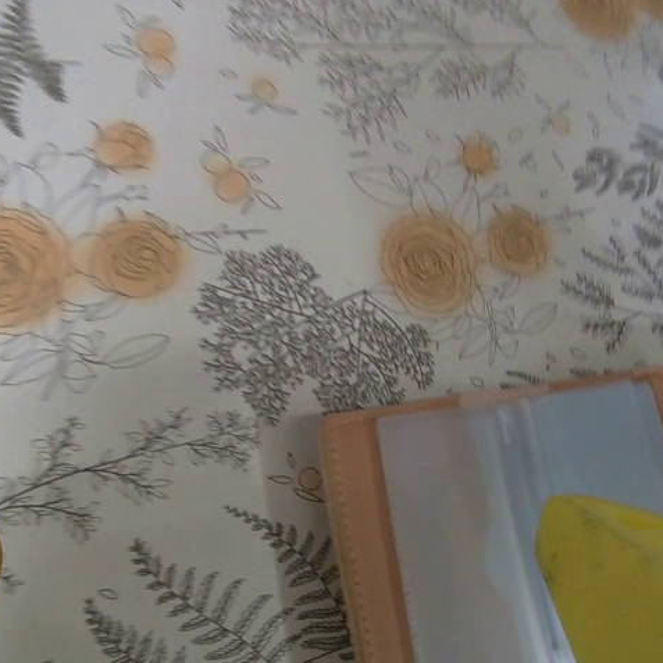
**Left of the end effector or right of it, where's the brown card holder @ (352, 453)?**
right

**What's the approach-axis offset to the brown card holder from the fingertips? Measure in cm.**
7.2 cm

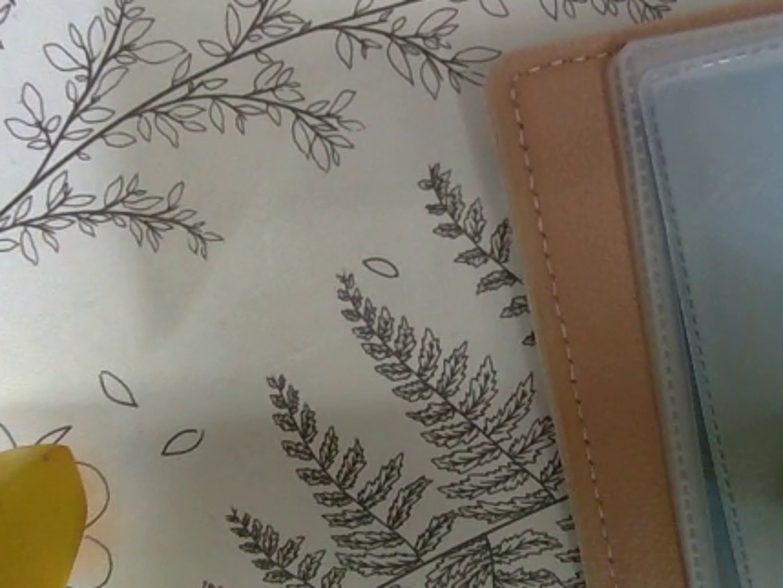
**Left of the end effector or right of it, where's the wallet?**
right

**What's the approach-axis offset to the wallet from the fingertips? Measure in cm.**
1.3 cm

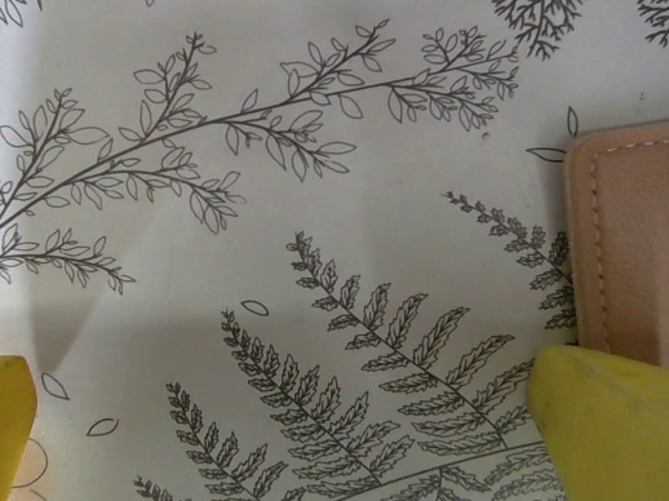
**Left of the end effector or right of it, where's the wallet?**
right

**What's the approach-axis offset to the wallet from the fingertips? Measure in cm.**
0.9 cm

